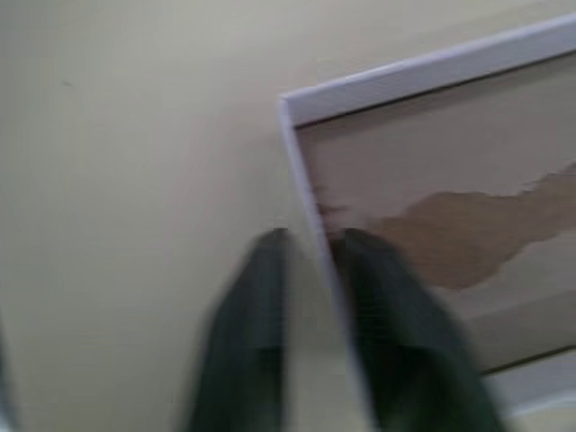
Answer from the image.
Depth reading at the spot at pixel x=562, y=231, in cm? Return JSON.
Answer:
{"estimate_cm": 10.1}
If you measured straight from the spot at pixel x=344, y=44 to the spot at pixel x=398, y=94 with a ruler, what would you get, in cm? Return JSON.
Answer:
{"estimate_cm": 2.2}
i need the depth for the spot at pixel x=77, y=90
Report lengths in cm. Return JSON.
Answer:
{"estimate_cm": 11.5}
distance the spot at pixel x=77, y=90 and the spot at pixel x=527, y=349
Report lengths in cm. Return JSON.
Answer:
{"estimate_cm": 15.6}
